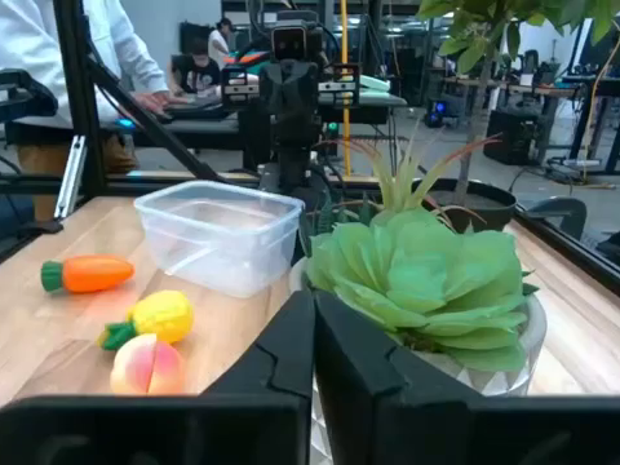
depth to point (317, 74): 53.8 centimeters
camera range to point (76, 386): 31.1 centimeters
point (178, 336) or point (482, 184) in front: Point (178, 336)
